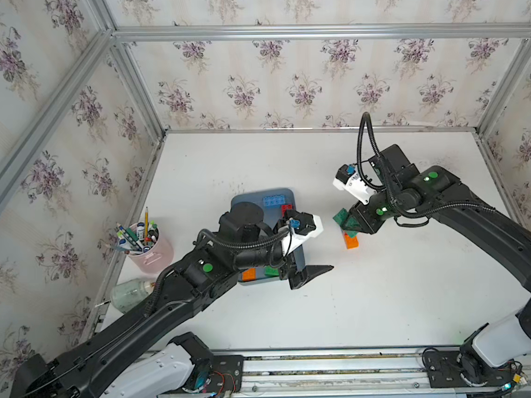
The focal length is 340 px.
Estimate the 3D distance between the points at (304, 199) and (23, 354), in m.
0.719
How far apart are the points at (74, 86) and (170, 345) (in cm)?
60.8
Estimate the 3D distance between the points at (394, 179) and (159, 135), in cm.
96.2
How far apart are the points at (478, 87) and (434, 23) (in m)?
0.298
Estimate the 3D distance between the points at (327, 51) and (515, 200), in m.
0.774
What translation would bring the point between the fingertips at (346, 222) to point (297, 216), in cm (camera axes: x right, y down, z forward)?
-10.8, -3.3, -11.9
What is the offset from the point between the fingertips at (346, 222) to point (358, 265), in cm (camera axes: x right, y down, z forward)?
4.6, 14.0, 13.2
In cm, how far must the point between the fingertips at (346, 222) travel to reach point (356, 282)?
20.1
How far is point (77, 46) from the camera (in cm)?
85.5
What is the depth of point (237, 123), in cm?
124.6
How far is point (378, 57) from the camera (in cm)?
108.8
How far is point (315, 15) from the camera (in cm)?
97.2
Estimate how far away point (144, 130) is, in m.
1.205
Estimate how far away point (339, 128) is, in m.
1.282
